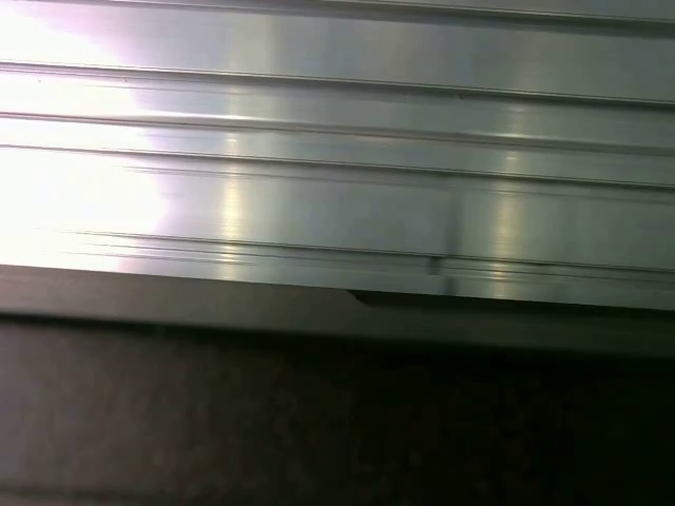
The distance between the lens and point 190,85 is 198 millimeters.
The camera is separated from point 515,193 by 195 millimeters.
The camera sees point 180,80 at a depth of 198 millimeters.
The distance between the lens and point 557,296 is 200 millimeters.
